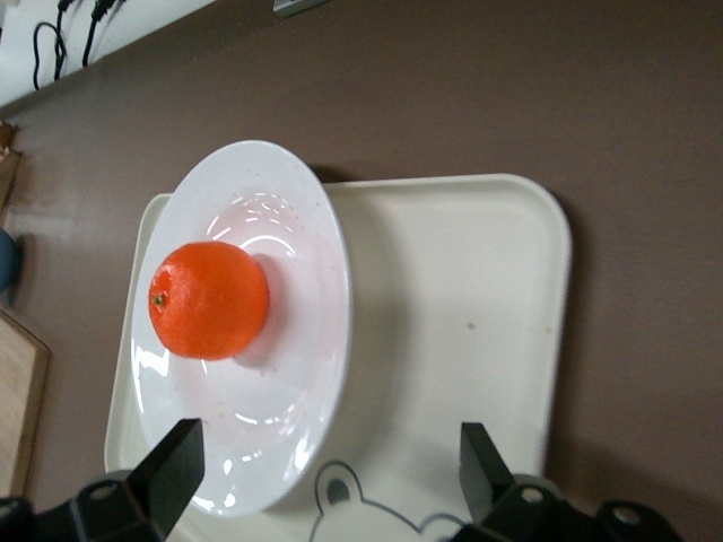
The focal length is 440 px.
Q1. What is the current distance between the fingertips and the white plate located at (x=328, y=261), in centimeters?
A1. Approx. 9.5 cm

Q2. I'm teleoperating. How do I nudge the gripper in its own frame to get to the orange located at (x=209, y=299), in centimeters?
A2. 7.5 cm left; 3.5 cm up; 8.6 cm forward

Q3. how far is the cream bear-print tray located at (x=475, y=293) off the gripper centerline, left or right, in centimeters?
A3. 6.2 cm right

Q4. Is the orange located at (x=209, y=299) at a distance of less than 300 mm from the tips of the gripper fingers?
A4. Yes

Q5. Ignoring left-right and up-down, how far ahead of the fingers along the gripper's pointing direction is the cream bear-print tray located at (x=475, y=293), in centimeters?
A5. Approx. 4.2 cm

